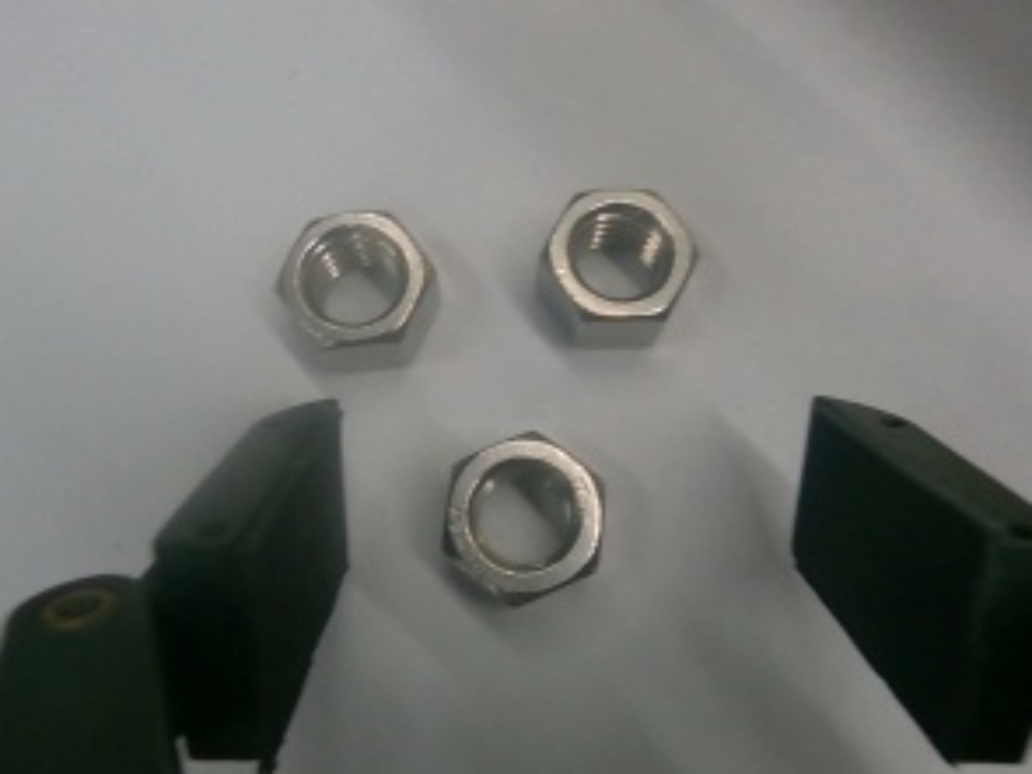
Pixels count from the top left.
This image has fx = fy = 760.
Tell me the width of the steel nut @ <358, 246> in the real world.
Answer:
2.1 cm
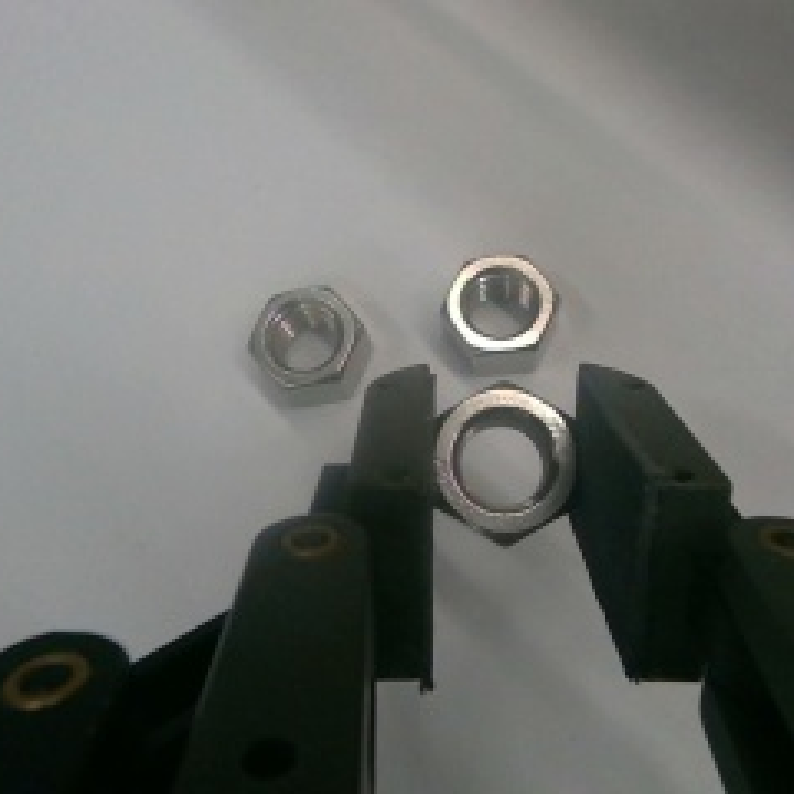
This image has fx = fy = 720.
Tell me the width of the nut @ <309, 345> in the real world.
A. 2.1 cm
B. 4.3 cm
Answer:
A
